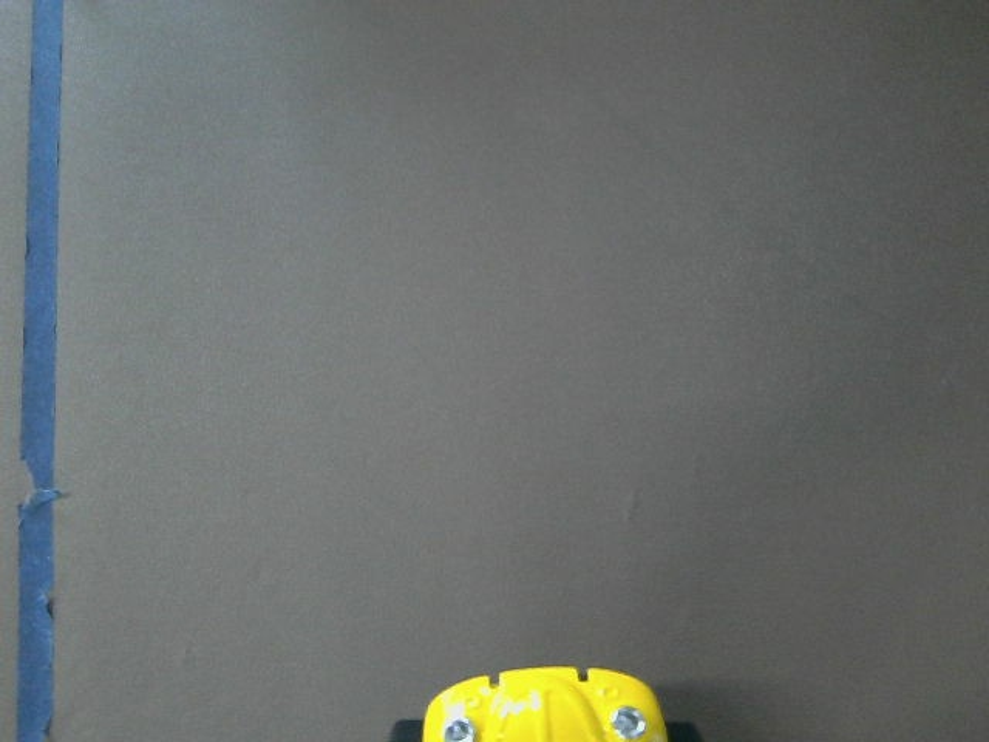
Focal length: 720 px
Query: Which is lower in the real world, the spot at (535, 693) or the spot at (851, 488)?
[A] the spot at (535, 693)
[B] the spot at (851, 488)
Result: B
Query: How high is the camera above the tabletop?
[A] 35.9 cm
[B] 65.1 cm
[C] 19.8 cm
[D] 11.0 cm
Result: C
